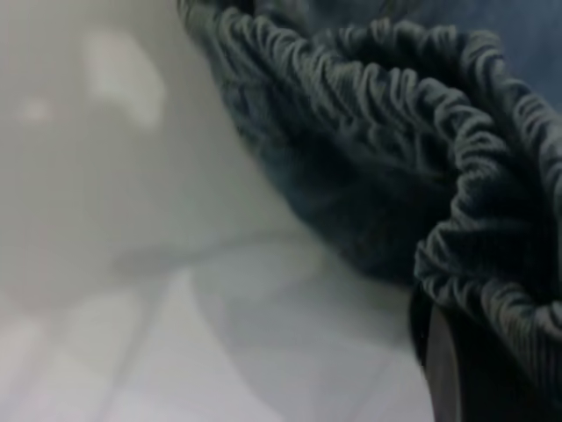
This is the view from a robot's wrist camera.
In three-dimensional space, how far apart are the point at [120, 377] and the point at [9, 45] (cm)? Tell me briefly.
Looks like 11.8 cm.
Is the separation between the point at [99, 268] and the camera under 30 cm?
yes
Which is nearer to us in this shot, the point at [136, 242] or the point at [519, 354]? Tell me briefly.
The point at [519, 354], by the look of it.
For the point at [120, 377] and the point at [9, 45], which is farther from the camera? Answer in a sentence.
The point at [120, 377] is further.
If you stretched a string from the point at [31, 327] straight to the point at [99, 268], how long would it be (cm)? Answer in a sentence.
I get 2.8 cm.
